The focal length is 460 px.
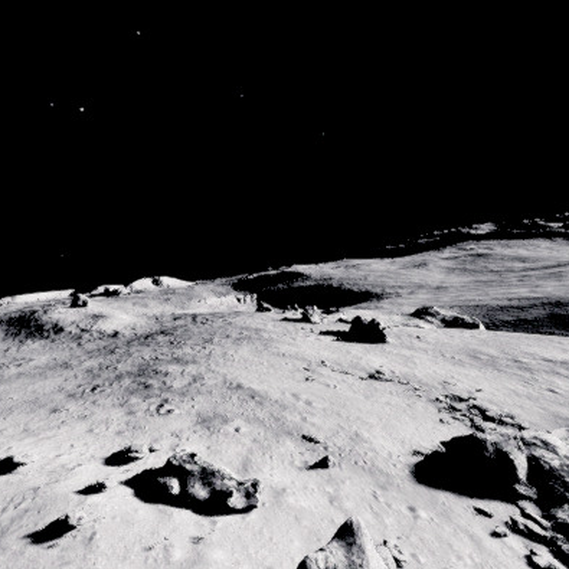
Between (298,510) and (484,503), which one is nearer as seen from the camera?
(298,510)

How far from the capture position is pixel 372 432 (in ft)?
77.7

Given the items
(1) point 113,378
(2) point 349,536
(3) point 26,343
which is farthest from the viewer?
(3) point 26,343

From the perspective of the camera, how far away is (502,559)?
47.9 ft

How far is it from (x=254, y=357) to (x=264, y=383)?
8.02 meters

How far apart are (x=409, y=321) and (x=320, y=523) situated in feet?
209

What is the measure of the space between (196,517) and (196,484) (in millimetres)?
996

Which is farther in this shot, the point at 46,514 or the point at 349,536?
the point at 46,514

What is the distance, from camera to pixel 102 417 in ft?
76.4

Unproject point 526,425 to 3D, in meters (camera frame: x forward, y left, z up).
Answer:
(29.05, -15.10, -8.85)

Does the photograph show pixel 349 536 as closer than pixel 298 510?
Yes

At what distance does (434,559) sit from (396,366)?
28.0m

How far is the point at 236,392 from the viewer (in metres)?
28.6

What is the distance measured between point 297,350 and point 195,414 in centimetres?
2042

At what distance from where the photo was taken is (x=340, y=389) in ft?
103

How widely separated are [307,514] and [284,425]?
8426 millimetres

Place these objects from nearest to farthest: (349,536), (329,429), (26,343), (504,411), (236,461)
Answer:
(349,536) < (236,461) < (329,429) < (504,411) < (26,343)

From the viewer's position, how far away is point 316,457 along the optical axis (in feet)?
63.5

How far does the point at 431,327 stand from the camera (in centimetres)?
7383

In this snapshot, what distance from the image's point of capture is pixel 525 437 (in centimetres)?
2265

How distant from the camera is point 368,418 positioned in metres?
26.0

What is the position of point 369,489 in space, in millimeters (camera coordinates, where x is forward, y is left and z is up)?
(17369, -3148, -7564)

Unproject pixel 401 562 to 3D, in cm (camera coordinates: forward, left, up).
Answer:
(1333, -329, -782)
